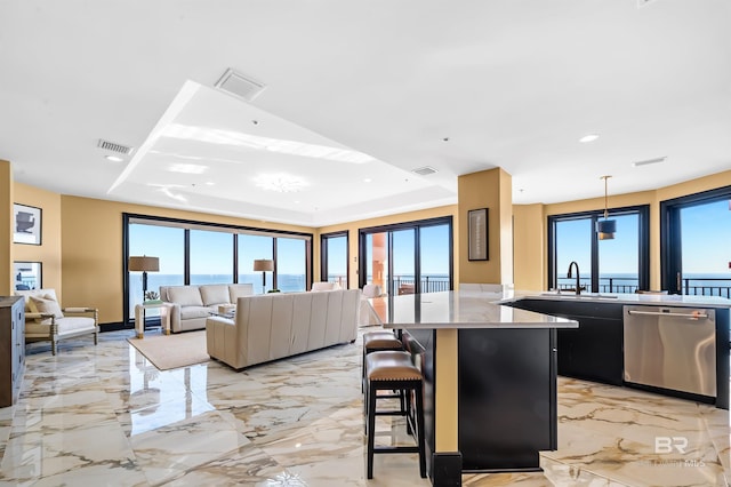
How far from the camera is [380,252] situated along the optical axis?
930 cm

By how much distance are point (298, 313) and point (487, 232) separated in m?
2.70

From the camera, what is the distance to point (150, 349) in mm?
5145

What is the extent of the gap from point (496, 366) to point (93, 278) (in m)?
7.31

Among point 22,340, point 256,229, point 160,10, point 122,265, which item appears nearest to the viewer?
point 160,10

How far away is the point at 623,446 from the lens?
2.36 meters

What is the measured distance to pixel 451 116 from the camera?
10.1ft

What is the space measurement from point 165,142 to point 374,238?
19.3ft

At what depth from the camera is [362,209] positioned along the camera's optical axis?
862cm

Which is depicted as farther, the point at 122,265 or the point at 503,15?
the point at 122,265

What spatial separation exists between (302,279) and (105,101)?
27.0ft

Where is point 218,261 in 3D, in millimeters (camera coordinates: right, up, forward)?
(-3644, -440, 8688)

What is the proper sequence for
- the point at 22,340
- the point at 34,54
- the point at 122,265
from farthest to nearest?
the point at 122,265 → the point at 22,340 → the point at 34,54

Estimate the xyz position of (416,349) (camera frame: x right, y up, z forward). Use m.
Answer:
(0.35, -0.73, 2.43)

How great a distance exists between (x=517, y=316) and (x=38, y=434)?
345 centimetres

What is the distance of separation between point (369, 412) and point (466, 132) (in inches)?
105

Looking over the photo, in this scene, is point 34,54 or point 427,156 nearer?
point 34,54

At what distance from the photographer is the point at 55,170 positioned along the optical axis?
15.4 feet

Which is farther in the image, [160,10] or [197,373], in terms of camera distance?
[197,373]

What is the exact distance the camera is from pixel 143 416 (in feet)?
9.26

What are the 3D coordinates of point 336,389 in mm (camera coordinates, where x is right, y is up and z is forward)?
(-289, -1446, 3475)

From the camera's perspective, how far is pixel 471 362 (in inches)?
81.6

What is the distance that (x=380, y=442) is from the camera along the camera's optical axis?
8.04 ft
